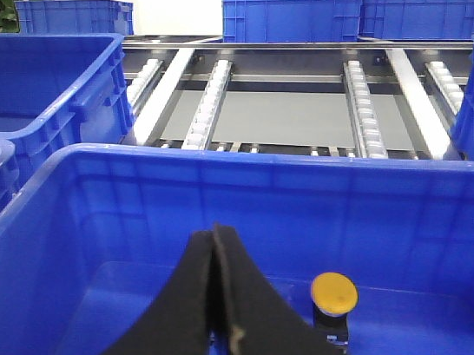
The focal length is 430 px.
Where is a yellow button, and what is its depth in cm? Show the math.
Position in the image: (333, 291)
Opposite edges: (311, 294), (357, 294)
Span in the image = 357 − 311 = 46 px
True span ≈ 3.8 cm
Depth = focal length × true span / span in the image = 430 × 3.8 / 46 = 35.5 cm
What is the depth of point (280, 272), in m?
0.47
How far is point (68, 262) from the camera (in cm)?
43.8
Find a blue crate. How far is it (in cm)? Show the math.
Position in the image: (286, 15)
Opposite edges: (223, 16), (359, 14)
Span in the image = √((359 − 223)² + (16 − 14)²) = 136 px
True span ≈ 42.9 cm
Depth = focal length × true span / span in the image = 430 × 42.9 / 136 = 135.6 cm
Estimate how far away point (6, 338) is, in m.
0.34
